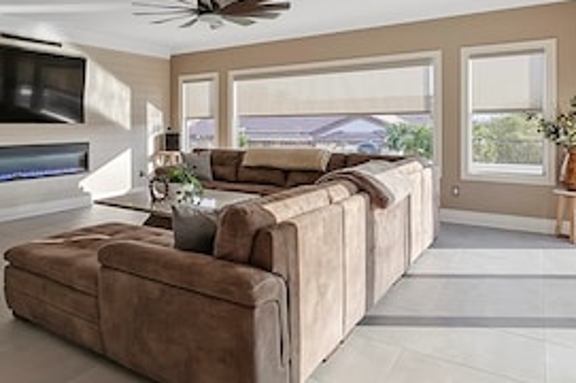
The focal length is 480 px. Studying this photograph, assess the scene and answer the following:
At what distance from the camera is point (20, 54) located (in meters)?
5.36

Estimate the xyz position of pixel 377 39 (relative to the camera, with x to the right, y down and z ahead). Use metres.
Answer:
(1.07, -2.07, 6.67)

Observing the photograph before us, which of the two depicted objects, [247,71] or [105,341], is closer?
[105,341]

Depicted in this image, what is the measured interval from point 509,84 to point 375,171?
325 cm

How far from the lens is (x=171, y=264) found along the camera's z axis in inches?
85.6

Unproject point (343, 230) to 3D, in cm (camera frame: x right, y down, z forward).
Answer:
(24, 18, 280)

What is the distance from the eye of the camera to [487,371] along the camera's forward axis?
2.84 metres

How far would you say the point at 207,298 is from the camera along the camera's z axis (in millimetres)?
2081

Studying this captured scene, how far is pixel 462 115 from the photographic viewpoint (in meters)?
6.39

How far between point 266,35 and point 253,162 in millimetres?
2095

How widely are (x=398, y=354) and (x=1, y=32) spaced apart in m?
5.40

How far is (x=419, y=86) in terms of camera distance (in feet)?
21.9

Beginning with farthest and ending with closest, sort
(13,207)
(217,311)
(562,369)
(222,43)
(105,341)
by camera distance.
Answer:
(222,43) > (13,207) > (562,369) > (105,341) > (217,311)

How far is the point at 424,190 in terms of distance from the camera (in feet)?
15.5

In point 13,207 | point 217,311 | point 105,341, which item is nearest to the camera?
point 217,311

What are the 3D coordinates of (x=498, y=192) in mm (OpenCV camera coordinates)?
(2224, -75, 6348)

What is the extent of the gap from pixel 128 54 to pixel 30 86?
2.00 m

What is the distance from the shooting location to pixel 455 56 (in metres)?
6.31

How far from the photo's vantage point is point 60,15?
539 cm

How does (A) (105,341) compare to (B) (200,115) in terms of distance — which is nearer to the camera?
(A) (105,341)

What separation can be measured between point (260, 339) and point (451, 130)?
16.6ft

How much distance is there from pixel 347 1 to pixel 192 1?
1765 millimetres

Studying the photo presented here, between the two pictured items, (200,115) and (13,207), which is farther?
(200,115)
